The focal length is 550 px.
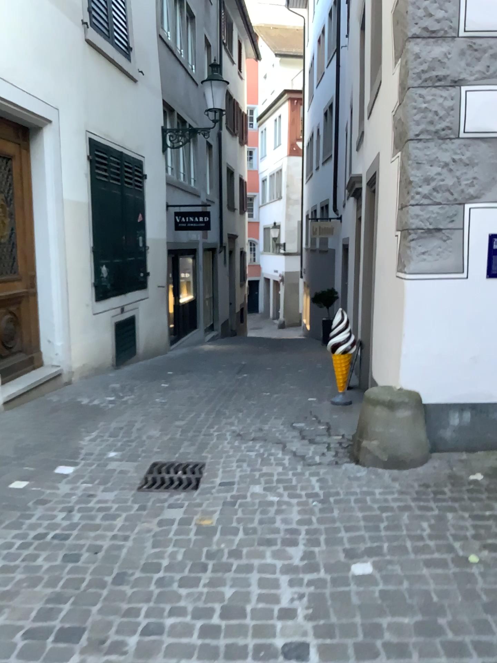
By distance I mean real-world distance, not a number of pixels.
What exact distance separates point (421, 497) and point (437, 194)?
1841 mm

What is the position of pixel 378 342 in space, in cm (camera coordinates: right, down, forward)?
(109, 15, 464)

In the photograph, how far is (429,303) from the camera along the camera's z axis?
3.56 meters

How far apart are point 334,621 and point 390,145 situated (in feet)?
10.8

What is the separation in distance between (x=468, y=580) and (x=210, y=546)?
1.13 m

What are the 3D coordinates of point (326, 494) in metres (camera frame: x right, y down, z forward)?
(0.44, 0.96, 3.12)

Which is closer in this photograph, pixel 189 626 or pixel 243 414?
pixel 189 626

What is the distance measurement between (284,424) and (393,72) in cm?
280

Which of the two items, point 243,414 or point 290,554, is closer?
point 290,554

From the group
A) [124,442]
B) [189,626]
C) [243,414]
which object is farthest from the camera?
[243,414]

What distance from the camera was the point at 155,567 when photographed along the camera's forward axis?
2.42 meters

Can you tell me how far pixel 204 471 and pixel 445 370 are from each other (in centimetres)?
170

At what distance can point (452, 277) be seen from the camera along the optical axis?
11.6 ft

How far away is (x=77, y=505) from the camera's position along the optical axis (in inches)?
121

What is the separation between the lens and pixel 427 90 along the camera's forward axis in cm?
340

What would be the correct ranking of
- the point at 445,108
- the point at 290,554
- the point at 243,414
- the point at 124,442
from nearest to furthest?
the point at 290,554, the point at 445,108, the point at 124,442, the point at 243,414

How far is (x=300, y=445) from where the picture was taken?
13.3ft

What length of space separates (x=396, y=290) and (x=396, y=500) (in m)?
1.37

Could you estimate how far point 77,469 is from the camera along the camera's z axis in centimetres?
364

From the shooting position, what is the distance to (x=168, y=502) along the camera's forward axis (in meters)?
3.14

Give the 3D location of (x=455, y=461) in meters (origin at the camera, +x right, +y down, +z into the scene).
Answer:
(1.33, 0.87, 3.53)

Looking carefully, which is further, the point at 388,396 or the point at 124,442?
the point at 124,442

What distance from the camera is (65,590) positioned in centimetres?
224
